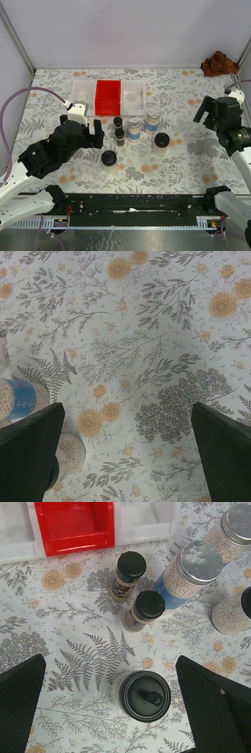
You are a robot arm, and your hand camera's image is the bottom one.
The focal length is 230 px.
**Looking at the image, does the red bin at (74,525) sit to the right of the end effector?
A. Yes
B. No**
B.

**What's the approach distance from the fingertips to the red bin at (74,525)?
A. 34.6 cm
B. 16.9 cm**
A.

